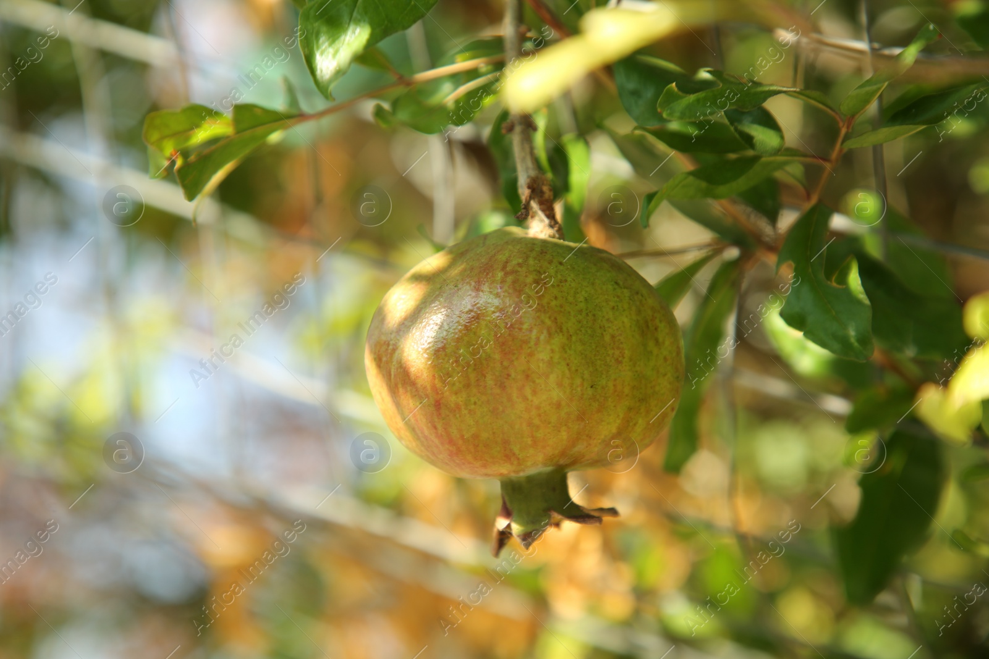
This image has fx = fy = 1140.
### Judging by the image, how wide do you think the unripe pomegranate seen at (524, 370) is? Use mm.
67 mm

